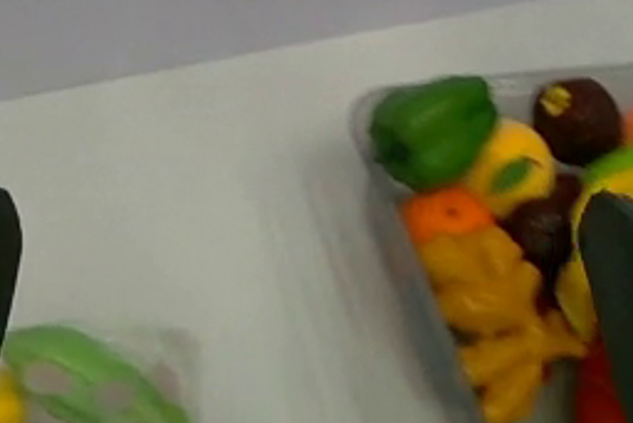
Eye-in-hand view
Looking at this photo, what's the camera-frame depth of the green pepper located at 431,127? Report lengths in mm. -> 655 mm
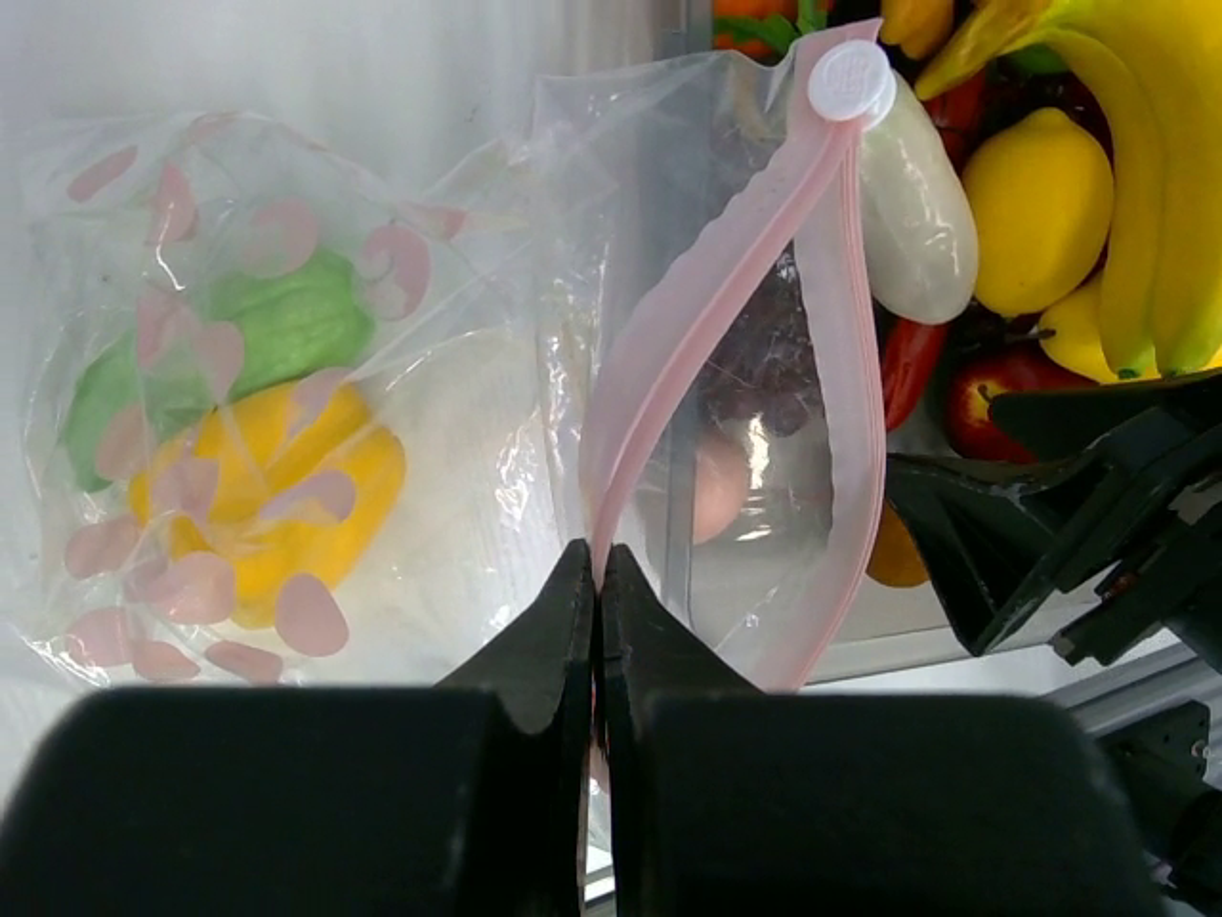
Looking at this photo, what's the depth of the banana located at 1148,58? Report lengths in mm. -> 282 mm
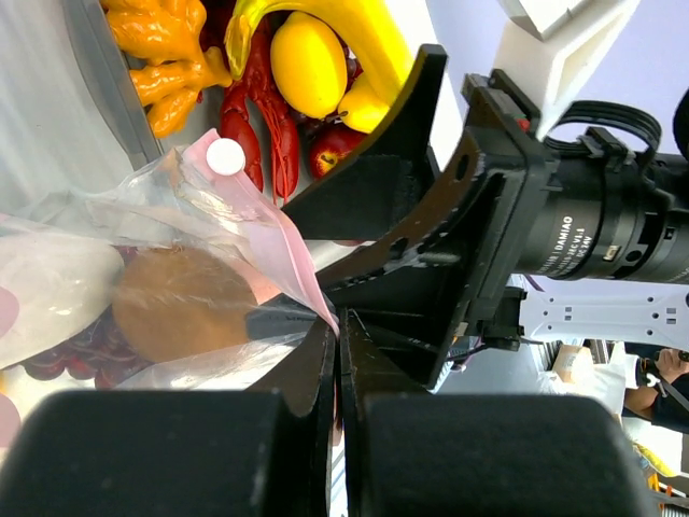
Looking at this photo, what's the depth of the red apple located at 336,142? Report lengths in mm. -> 426 mm
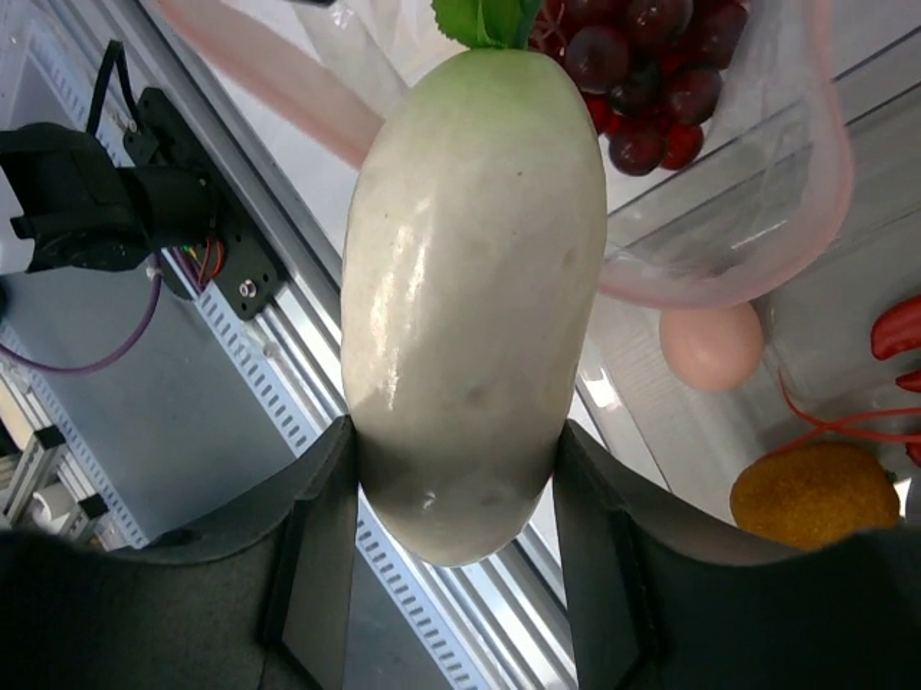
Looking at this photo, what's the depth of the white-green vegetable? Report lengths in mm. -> 105 mm
